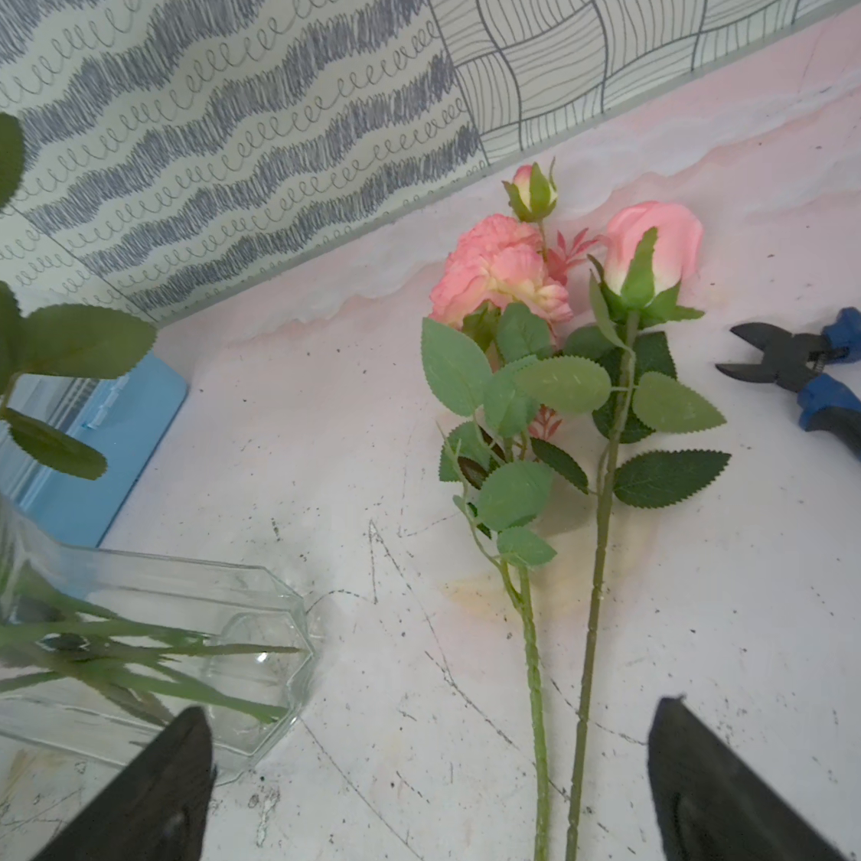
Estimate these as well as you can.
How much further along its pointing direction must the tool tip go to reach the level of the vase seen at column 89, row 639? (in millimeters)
about 97 millimeters
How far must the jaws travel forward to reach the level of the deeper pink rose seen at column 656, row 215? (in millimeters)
about 232 millimeters
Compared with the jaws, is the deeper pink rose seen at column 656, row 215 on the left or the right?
right
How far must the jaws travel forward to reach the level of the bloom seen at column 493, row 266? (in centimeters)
about 22.1 centimeters
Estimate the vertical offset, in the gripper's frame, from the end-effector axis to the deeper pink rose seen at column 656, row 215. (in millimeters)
65 millimeters up
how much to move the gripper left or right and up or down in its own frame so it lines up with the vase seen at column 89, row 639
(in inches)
5.6 inches left / 3.2 inches down
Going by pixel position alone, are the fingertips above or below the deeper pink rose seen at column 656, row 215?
below
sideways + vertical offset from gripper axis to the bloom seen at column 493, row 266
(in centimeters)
3.5 centimeters right / 4.3 centimeters up
